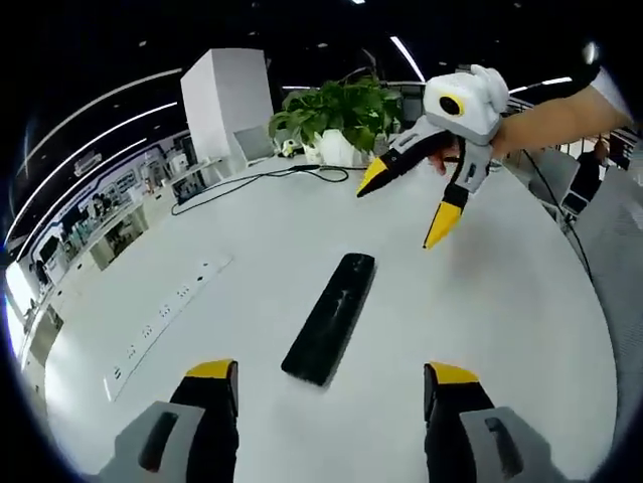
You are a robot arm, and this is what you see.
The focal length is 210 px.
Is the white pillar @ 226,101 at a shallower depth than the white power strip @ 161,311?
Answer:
No.
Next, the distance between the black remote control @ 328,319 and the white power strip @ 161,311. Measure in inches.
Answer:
10.1 inches
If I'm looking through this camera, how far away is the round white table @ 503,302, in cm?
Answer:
Looks like 15.8 centimeters.
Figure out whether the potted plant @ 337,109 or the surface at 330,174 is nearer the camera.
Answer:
the potted plant @ 337,109
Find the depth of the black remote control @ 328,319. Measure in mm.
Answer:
182 millimeters or so.
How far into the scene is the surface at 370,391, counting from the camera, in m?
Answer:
Around 0.129 meters.
